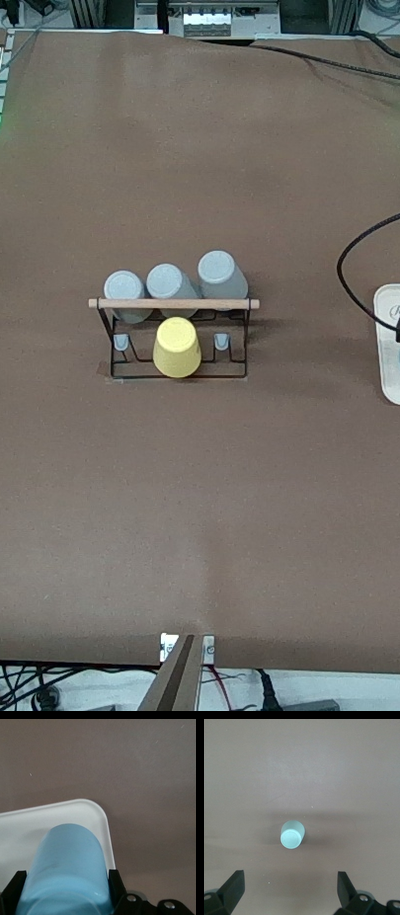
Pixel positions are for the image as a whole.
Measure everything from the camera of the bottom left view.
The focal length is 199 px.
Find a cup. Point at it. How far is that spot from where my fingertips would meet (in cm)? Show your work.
Where the fingertips would meet: pixel (68, 878), depth ~ 16.4 cm
Cup: pixel (66, 857), depth ~ 13.1 cm
Ahead = object depth - fingertip depth = 13.1 - 16.4 = -3.3 cm
Right of the fingertips ~ 0.1 cm
Down from the fingertips ~ -2.6 cm
Straight-line distance = sqrt(ahead**2 + right**2 + down**2) = sqrt((-3.3)**2 + 0.1**2 + (-2.6)**2) = 4.2 cm
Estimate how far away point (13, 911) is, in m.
0.126
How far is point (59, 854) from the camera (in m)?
0.136
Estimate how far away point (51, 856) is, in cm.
13.5
